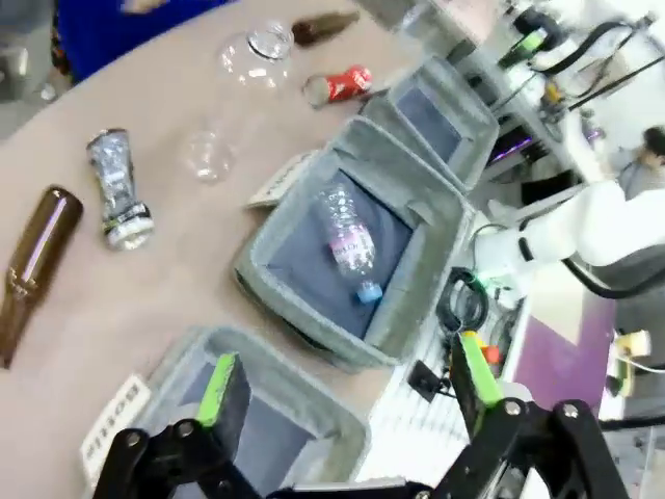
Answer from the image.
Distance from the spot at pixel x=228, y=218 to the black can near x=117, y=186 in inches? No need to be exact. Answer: 6 inches
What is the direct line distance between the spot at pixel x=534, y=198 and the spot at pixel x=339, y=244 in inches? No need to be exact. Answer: 91 inches
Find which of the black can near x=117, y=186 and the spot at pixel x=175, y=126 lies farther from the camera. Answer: the spot at pixel x=175, y=126
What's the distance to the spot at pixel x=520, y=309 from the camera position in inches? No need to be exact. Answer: 36 inches
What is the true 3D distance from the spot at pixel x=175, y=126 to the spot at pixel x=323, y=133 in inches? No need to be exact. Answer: 9 inches
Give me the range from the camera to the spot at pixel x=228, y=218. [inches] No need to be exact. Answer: 18 inches
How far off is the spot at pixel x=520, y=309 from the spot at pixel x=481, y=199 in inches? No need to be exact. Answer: 57 inches
